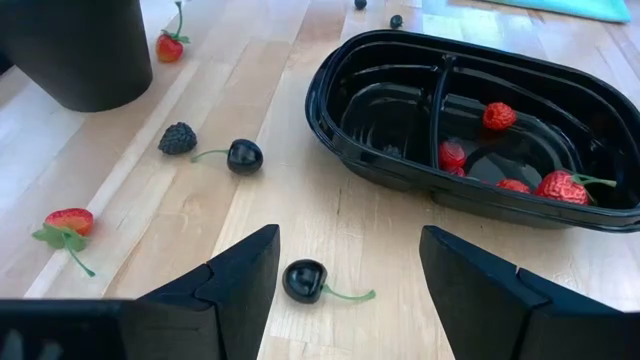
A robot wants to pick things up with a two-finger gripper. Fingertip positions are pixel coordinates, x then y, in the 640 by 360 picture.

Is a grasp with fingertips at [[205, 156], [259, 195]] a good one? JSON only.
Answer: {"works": false, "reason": "slips"}

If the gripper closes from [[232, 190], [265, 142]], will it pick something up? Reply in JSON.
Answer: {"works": true}

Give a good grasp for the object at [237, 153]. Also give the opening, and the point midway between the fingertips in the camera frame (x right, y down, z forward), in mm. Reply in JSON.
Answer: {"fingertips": [[204, 160], [289, 166]], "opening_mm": 63, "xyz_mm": [-56, -15, 240]}

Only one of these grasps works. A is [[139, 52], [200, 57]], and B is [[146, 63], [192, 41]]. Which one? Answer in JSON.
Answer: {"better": "A", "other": "slips"}

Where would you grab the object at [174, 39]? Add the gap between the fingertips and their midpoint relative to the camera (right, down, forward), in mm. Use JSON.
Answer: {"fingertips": [[150, 47], [195, 51]], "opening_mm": 44, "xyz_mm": [-148, -132, 317]}

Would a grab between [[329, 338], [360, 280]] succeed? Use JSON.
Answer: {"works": false, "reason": "misses"}

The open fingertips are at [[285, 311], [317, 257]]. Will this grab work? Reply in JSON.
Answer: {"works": true}

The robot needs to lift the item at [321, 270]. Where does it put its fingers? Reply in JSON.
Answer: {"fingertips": [[263, 281], [343, 286]]}

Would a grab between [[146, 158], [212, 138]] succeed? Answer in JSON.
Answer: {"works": true}

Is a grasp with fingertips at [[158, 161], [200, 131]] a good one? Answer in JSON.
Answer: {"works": true}

